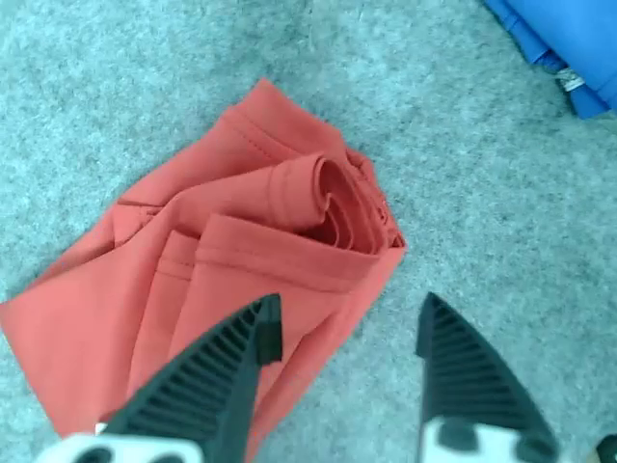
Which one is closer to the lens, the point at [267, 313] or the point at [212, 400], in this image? The point at [212, 400].
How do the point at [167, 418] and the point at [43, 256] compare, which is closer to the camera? The point at [167, 418].
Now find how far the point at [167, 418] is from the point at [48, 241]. Around 156 mm.
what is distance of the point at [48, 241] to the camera Around 206 mm.
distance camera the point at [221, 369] Around 98 mm.
